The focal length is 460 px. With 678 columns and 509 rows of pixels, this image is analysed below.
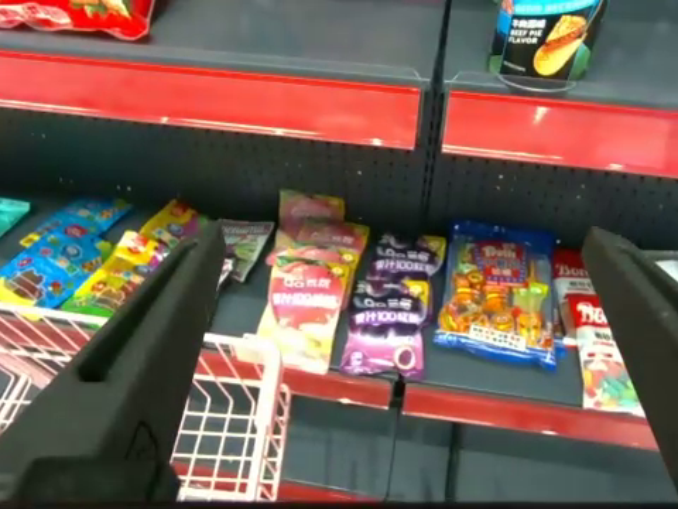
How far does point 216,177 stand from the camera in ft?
2.54

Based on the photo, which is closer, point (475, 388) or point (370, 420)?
point (475, 388)

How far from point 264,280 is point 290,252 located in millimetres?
58

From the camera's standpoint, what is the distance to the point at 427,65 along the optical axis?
0.31 metres

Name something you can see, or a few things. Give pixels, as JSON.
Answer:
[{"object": "cart", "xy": [243, 413]}]

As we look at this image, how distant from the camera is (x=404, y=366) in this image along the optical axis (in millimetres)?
585

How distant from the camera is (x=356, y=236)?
2.420 ft

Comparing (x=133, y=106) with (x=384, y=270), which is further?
(x=384, y=270)

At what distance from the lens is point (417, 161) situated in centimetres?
67.2

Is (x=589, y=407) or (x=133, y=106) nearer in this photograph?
(x=133, y=106)

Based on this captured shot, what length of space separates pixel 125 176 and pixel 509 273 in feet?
2.16

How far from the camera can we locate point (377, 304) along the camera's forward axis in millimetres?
654

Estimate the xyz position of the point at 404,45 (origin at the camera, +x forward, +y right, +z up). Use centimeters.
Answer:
(33.5, 4.9, 15.3)

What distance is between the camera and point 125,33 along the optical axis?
0.36 meters

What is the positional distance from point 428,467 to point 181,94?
80.4cm

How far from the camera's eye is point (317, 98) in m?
0.31

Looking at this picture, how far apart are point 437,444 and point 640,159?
2.482 feet

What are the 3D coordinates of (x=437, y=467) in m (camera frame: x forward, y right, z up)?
(0.868, 0.192, -0.416)
